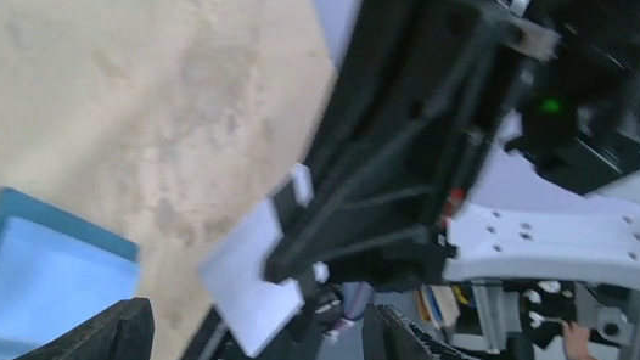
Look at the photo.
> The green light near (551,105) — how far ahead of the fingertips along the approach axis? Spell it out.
sixteen centimetres
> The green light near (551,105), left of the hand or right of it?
right
